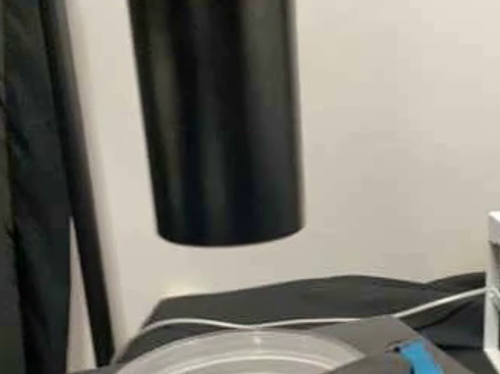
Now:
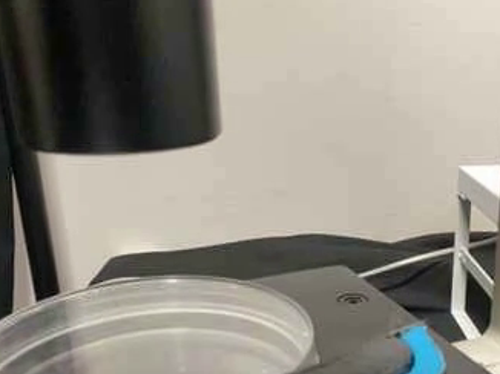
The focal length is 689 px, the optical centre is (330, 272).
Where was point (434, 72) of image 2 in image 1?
[464, 122]
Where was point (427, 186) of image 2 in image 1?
[458, 228]
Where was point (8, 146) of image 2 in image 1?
[69, 197]
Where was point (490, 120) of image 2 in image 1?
out of view
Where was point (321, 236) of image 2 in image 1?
[357, 277]
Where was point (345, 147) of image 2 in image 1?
[380, 193]
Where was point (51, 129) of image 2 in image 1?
[184, 226]
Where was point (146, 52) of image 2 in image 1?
[257, 170]
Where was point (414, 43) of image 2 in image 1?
[444, 95]
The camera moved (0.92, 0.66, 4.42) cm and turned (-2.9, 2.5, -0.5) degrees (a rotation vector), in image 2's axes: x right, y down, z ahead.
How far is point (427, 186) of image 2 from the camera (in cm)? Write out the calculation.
Same point in image 1: (458, 228)
Lens distortion: small
With the camera's turn undone = (458, 228) rotated by (2.9, -2.5, 0.5) degrees = (428, 194)
Shift in y = 194 - 186 = 8 px, too small to triangulate
Depth by eye ≈ 95.5 cm
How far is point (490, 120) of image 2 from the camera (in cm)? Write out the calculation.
Same point in image 1: out of view, so can't triangulate
Depth by eye ≈ 93.5 cm
